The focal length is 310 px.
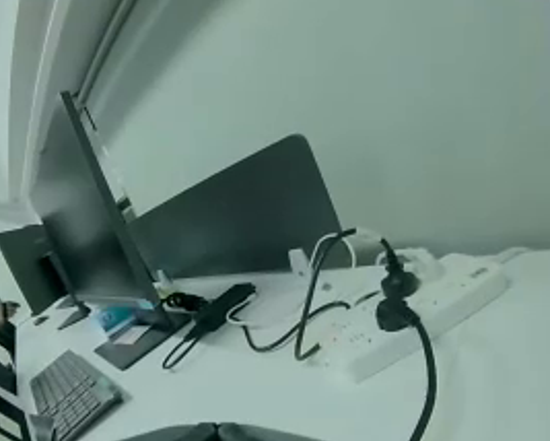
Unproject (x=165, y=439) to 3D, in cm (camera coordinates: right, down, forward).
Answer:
(-3.2, 6.7, 7.7)

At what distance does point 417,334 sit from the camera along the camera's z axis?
0.955 feet

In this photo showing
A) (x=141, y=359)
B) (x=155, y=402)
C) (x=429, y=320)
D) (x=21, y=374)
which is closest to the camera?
(x=429, y=320)

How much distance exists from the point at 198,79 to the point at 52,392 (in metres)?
0.94

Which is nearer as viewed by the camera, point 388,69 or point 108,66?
point 388,69

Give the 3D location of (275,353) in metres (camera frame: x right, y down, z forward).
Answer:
(0.003, 0.172, 0.384)

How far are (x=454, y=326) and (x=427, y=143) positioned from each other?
450 mm

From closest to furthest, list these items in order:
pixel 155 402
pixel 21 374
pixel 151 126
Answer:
pixel 155 402 → pixel 21 374 → pixel 151 126

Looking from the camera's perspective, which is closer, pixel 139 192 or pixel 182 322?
pixel 182 322

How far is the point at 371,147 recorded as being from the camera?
71.8 centimetres

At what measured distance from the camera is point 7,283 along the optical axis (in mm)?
2686

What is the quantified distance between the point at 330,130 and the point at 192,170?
1.885 ft

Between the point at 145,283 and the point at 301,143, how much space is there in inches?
12.62

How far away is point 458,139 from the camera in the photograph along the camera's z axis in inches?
23.60

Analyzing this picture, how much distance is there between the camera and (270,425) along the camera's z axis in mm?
260

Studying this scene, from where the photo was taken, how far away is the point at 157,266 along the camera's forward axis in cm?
102.3

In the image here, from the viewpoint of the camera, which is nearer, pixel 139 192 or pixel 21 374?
pixel 21 374

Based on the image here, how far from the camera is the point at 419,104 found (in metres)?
0.62

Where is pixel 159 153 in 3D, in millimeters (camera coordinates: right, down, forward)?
(-463, -286, 1227)

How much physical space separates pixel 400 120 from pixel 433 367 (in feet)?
1.87

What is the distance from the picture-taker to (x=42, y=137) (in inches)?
66.53

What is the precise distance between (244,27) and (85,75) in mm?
996

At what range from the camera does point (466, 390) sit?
8.62 inches
